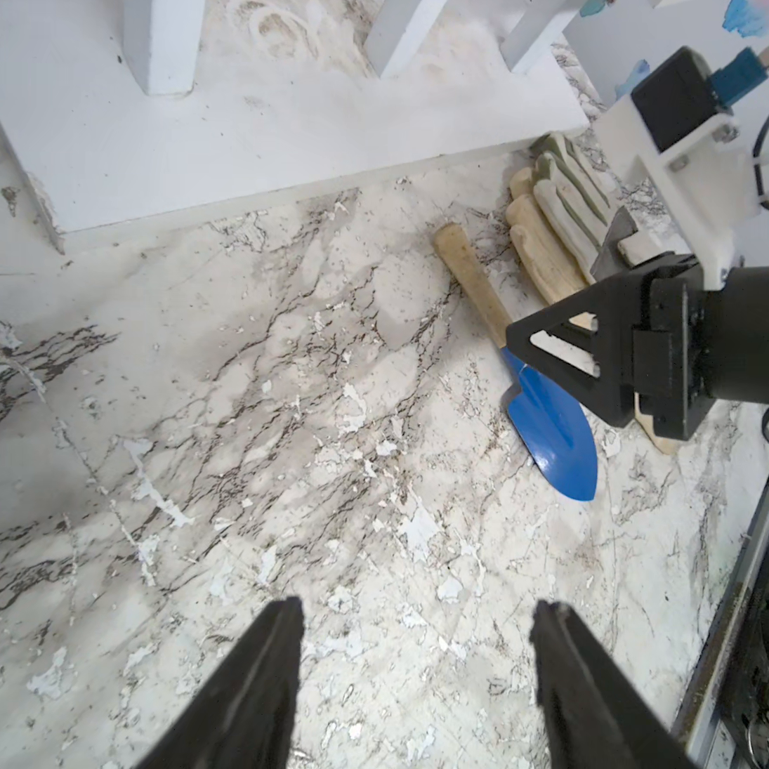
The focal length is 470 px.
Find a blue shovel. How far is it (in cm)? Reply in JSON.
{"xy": [548, 420], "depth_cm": 33.8}
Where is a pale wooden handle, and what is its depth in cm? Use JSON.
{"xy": [454, 250], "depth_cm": 33.1}
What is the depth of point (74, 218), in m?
0.21
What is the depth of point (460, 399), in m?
0.32
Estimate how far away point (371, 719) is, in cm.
22.7
